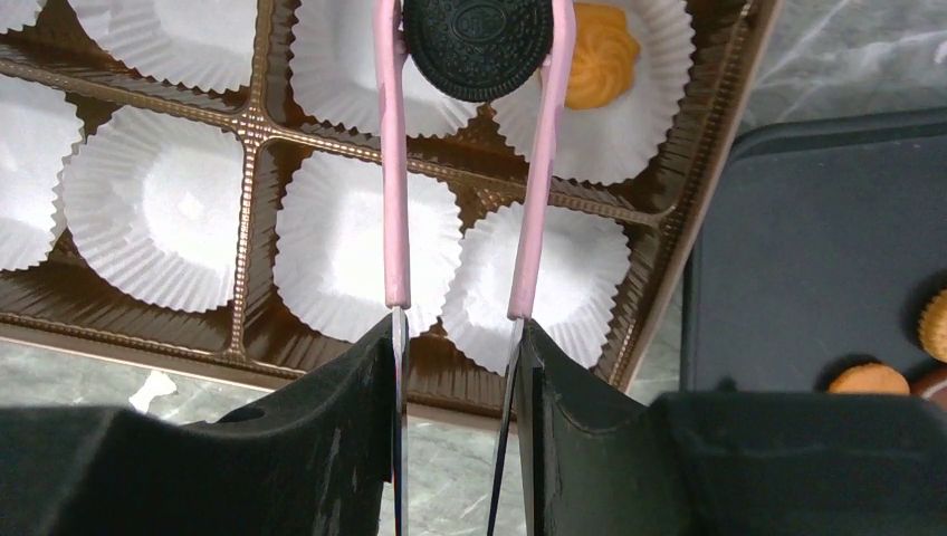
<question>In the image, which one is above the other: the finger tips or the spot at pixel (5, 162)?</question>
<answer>The spot at pixel (5, 162).</answer>
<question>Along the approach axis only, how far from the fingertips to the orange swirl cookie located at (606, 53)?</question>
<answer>106 millimeters.</answer>
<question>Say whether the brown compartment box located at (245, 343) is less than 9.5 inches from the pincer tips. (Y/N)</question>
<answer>Y.</answer>
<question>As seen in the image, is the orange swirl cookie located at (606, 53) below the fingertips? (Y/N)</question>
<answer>N.</answer>
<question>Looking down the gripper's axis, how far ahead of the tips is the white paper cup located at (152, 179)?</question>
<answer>86 millimeters.</answer>
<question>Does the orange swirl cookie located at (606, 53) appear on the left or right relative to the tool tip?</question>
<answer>Right.</answer>
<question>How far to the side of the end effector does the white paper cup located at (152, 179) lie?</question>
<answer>Left 143 millimeters.</answer>
